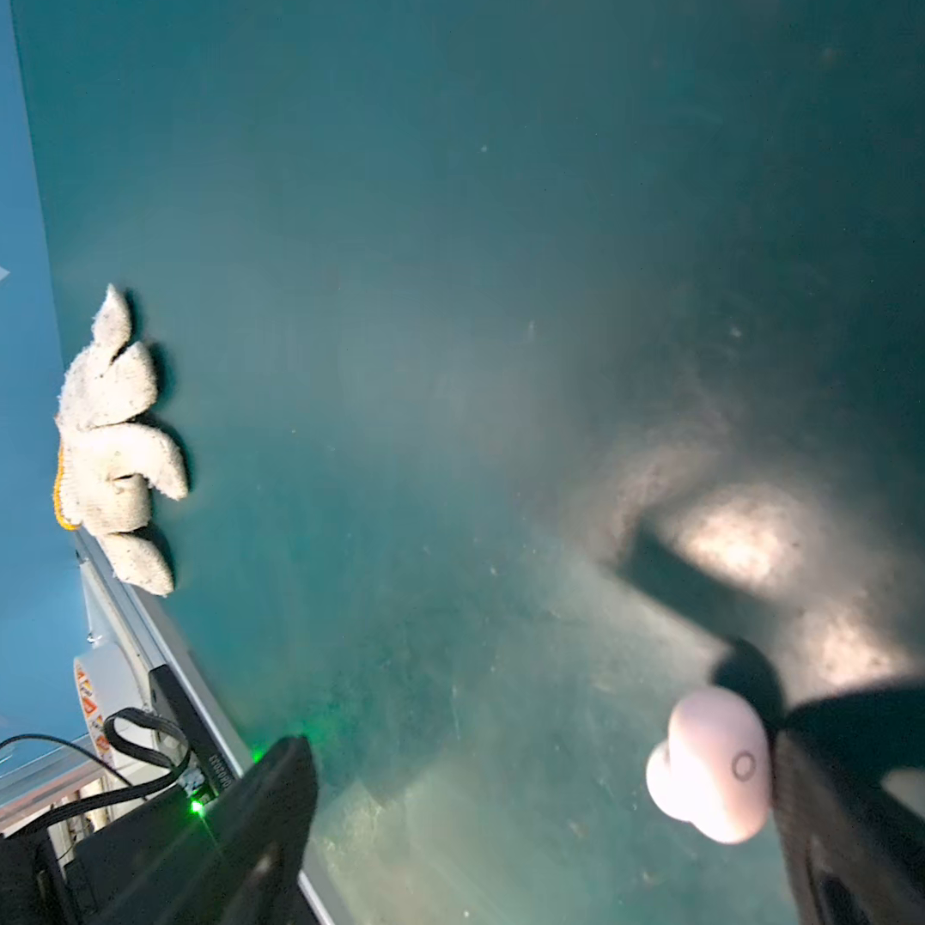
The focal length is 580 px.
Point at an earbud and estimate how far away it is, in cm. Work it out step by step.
Location: (710, 763)
Edges: (690, 822), (750, 705)
Span in the image = sqrt((750 - 690)^2 + (822 - 705)^2) = 131 px
Actual span ≈ 2.0 cm
Distance from the camera = focal length * actual span / span in the image = 580 * 2.0 / 131 = 8.9 cm
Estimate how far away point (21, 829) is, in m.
0.284
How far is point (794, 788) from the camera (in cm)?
8.9
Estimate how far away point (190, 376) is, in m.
0.248
